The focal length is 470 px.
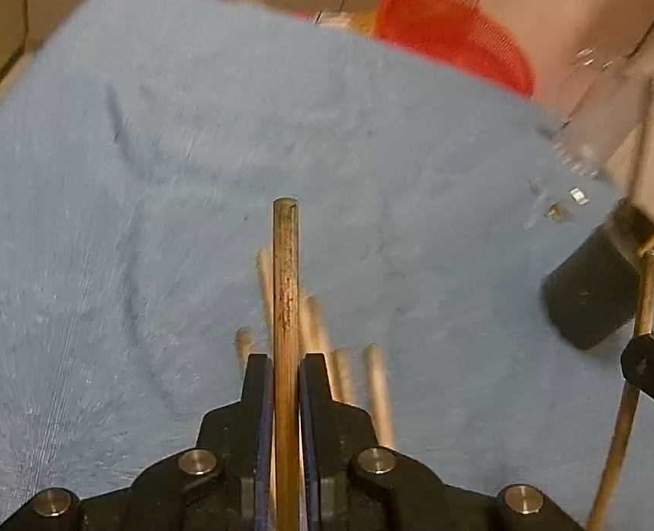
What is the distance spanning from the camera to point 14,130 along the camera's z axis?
0.915 ft

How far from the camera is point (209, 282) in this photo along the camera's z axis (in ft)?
0.883

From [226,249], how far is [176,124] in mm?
122

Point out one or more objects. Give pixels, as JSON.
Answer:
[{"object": "round wooden chopstick", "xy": [286, 288]}]

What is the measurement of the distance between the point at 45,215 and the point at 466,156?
0.380m

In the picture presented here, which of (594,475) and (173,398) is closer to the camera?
(173,398)

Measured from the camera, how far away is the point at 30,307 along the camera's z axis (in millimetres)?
217

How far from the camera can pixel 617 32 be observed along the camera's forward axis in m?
0.681

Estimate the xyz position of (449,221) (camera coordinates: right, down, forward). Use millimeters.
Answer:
(101, -36, 380)

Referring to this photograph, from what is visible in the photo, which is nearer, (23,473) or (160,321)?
(23,473)

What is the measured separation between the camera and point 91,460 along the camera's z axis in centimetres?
18.7

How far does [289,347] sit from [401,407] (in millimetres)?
168

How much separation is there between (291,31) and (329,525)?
20.64 inches

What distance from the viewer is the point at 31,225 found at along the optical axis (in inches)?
9.60

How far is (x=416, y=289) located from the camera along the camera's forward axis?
0.323m

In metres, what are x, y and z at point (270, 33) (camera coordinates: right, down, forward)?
(-0.059, -0.256, 0.474)

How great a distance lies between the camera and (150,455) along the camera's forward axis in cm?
20.0

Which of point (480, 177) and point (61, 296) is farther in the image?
point (480, 177)
